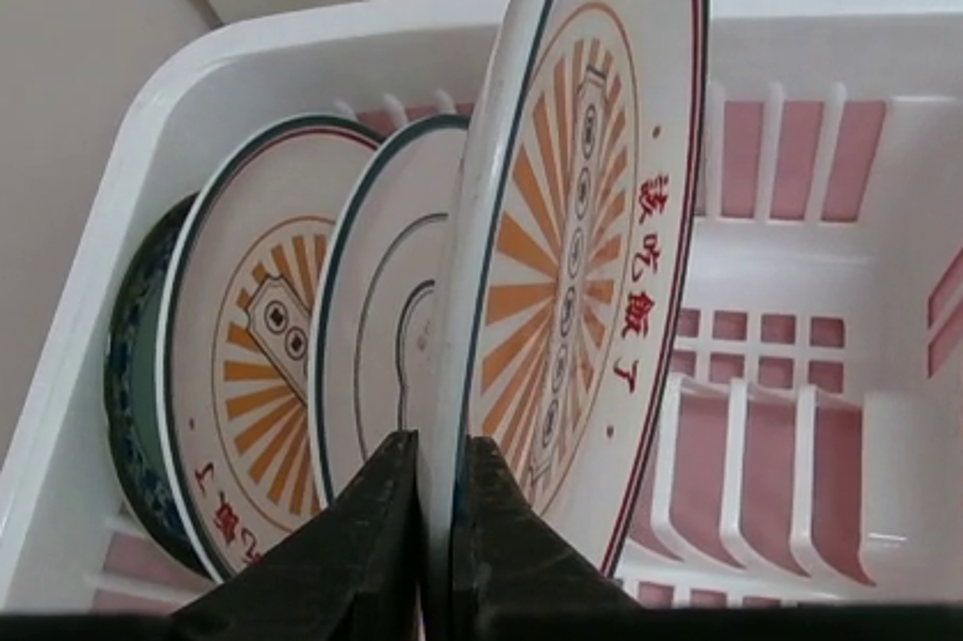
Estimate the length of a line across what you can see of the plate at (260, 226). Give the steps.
Real size ≈ 14.0 cm
Opposite edges: (211, 574), (288, 119)
Size in pixels = √((288 - 211)² + (574 - 119)²) = 461 px
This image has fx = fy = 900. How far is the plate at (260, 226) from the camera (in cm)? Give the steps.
Depth = focal length × real size / size in pixels = 900 × 14.0 / 461 = 27.3 cm
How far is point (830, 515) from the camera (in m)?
0.31
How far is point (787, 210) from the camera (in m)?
0.37
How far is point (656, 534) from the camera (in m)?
0.32
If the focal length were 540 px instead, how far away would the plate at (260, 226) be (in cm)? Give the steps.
Depth = focal length × real size / size in pixels = 540 × 14.0 / 461 = 16.4 cm
